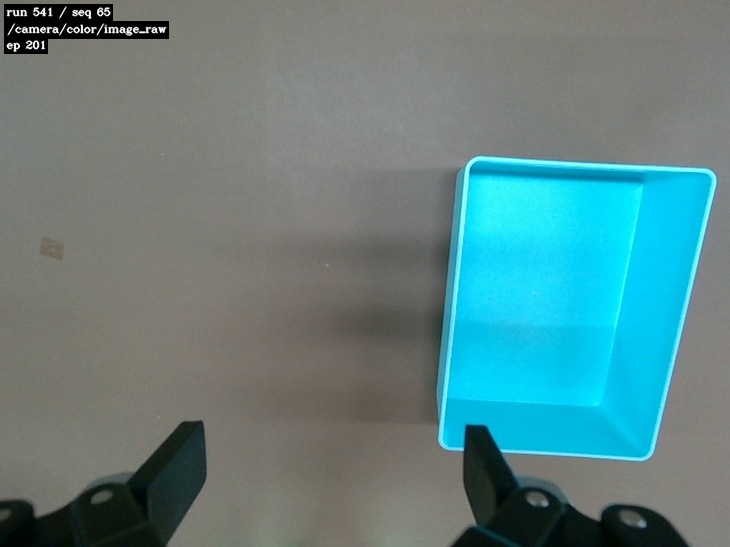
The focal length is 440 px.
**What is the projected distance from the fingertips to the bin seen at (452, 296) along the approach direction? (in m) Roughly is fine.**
approximately 0.31 metres

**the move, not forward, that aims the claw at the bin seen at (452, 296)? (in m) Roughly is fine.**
0.10 metres to the right and 0.00 metres up

